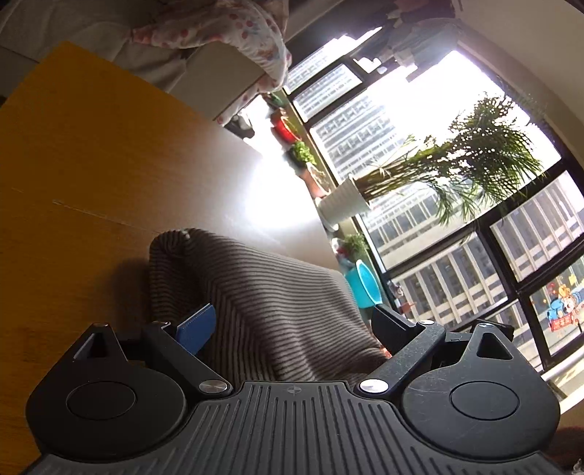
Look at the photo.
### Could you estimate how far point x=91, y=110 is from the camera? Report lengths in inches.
Roughly 8.0 in.

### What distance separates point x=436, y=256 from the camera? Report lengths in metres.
That's 2.046 m.

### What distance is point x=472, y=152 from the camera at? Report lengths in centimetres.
170.8 cm, roughly.

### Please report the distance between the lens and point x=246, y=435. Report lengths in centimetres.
About 4.5 cm from the camera.

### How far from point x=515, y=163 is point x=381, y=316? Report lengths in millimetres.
Straight line: 2231 mm.

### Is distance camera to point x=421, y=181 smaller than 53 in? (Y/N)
N

